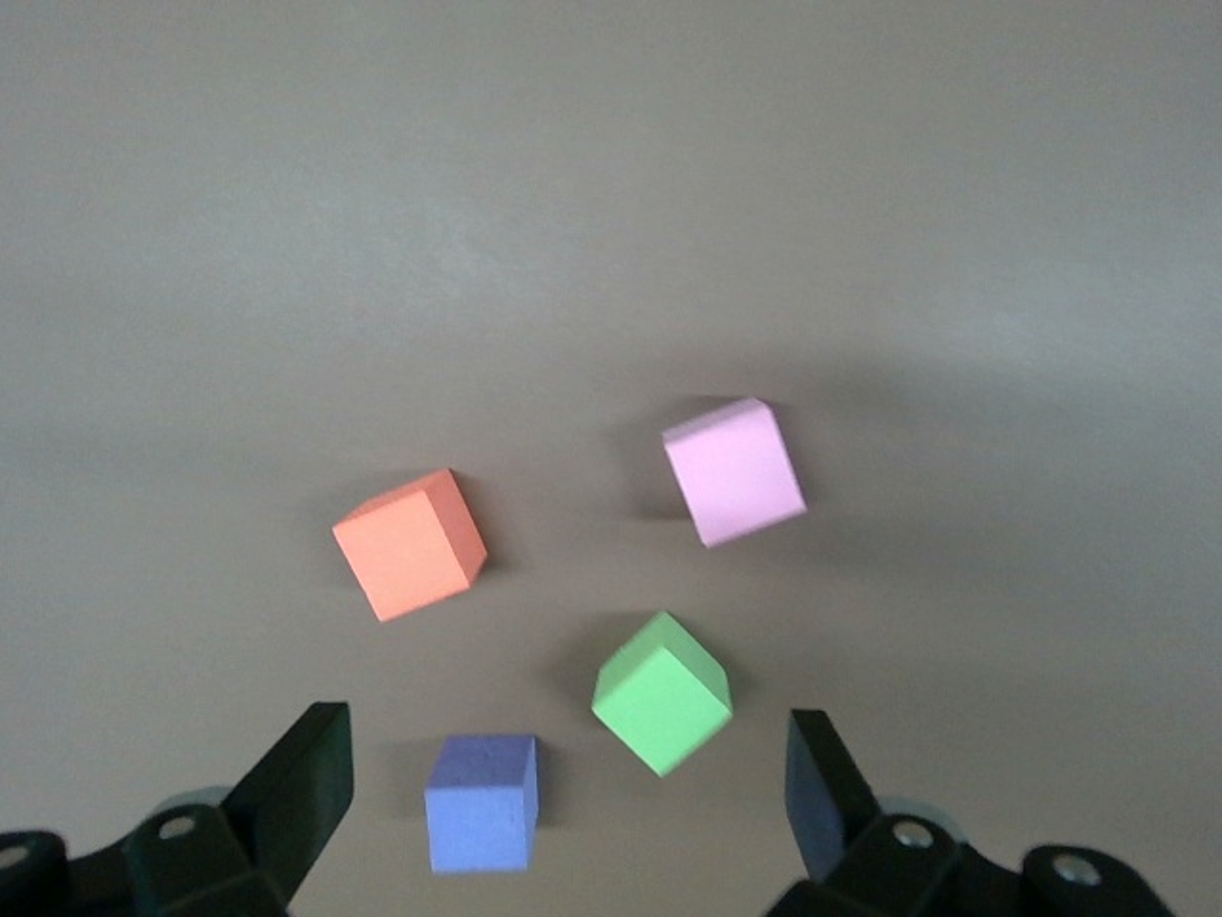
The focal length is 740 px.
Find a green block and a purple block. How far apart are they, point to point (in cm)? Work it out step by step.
Green block: at (659, 692), depth ≈ 44.1 cm
Purple block: at (732, 467), depth ≈ 41.0 cm
Difference in the image plane ≈ 14.0 cm
Depth difference = 44.1 − 41.0 = 3.1 cm
Straight-line distance = √(difference in the image plane² + depth difference²) = √(14.0² + 3.1²) = 14.3 cm
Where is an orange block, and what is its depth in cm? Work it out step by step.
Position in the image: (413, 549)
Edge pixels: (355, 572), (472, 520)
Size in the image = √((472 − 355)² + (572 − 520)²) = 128 px
Actual size ≈ 7.5 cm
Distance from the camera = focal length × actual size ÷ size in the image = 740 × 7.5 ÷ 128 = 43.4 cm
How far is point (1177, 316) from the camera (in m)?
0.448
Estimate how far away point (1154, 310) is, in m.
0.447
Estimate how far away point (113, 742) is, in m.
0.522
